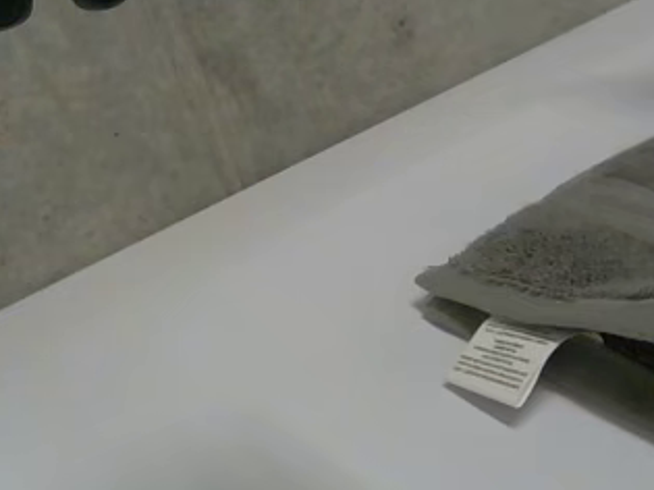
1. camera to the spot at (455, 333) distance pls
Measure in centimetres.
40.5cm from the camera.
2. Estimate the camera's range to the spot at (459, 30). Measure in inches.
It's roughly 31.7in from the lens.
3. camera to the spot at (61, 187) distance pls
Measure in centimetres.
About 65.0cm.
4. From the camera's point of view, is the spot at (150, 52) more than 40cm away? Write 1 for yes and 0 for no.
1
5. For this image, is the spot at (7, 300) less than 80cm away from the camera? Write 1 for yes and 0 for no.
1
